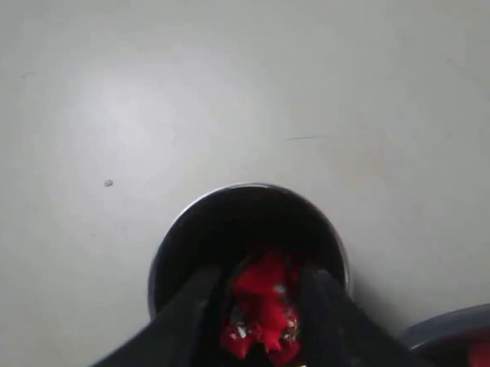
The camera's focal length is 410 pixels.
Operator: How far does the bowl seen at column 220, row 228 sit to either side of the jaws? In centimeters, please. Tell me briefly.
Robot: It comes to 1.6 centimeters to the left.
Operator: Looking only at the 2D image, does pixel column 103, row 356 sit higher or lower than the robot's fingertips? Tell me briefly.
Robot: In the 2D image, pixel column 103, row 356 appears lower than the robot's fingertips.
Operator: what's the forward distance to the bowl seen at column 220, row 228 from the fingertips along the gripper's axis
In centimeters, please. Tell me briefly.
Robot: Looks like 4.8 centimeters.
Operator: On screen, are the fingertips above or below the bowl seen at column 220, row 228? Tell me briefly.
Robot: The fingertips appear below the bowl seen at column 220, row 228 in the image.
